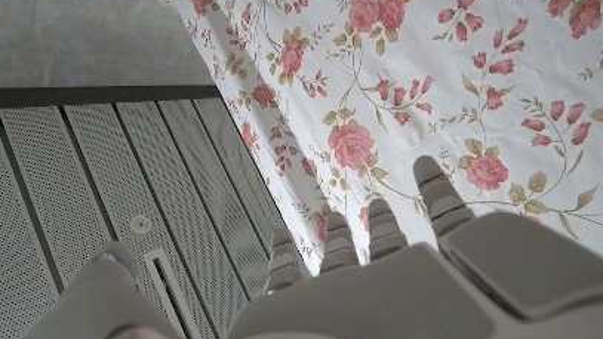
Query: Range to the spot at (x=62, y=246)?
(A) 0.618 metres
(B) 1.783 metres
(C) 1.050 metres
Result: C
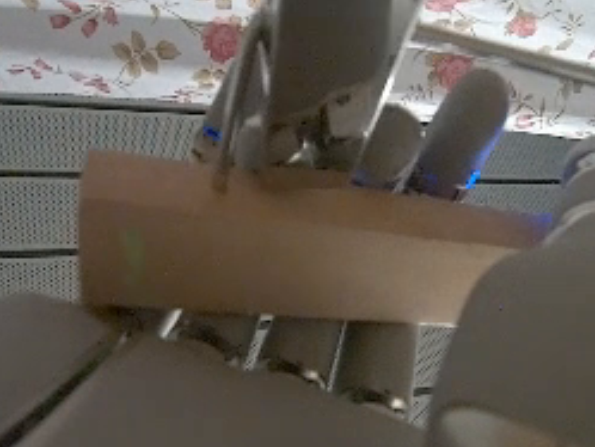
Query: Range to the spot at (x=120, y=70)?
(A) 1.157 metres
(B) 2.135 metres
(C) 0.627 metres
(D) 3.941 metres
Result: C
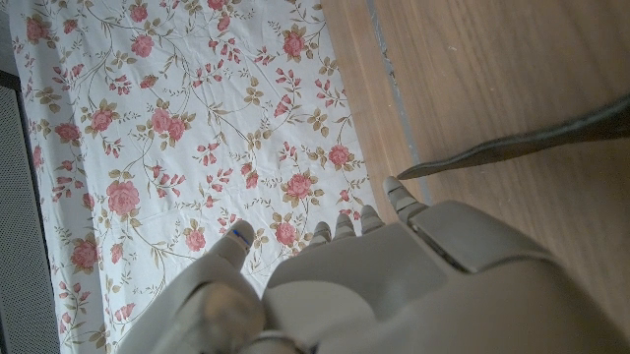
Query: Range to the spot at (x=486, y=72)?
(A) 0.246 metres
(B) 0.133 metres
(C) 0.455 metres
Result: B
